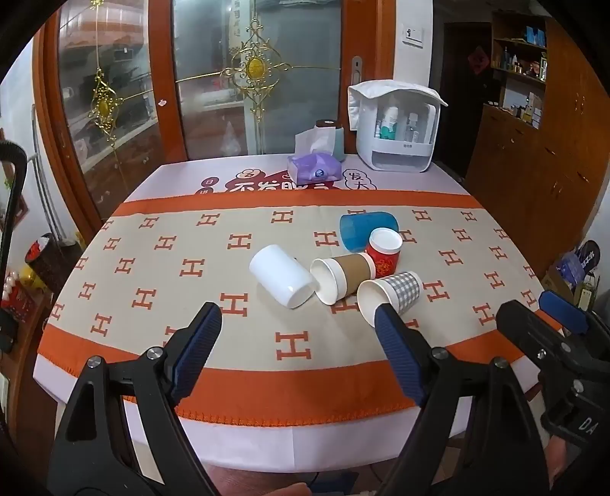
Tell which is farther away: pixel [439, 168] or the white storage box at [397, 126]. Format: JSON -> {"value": "pixel [439, 168]"}
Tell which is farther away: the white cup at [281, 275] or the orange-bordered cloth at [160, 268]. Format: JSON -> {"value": "orange-bordered cloth"}
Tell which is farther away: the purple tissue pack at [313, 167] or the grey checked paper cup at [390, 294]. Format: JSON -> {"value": "purple tissue pack"}
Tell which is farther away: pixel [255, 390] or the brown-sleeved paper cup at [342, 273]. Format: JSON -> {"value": "brown-sleeved paper cup at [342, 273]"}
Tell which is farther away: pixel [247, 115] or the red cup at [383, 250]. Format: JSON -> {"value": "pixel [247, 115]"}
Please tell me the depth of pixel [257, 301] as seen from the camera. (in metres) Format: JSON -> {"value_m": 0.36}
